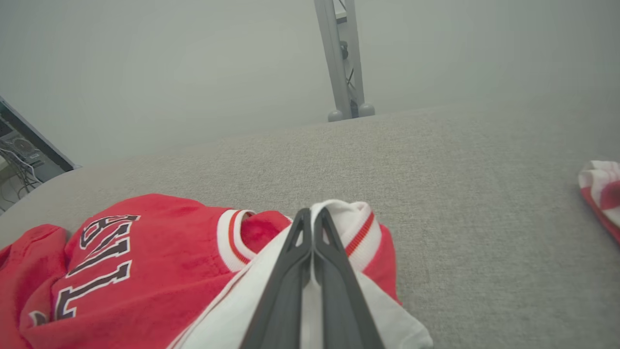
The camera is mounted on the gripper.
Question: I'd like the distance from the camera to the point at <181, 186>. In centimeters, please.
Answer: Somewhere near 28.5 centimeters.

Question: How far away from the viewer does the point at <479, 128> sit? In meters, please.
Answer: The depth is 0.230 meters.

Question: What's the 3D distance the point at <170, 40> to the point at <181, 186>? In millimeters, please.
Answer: Estimated: 445 millimeters.

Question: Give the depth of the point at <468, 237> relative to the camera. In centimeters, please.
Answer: Maybe 15.1 centimeters.

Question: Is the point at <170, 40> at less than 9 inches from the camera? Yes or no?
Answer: no

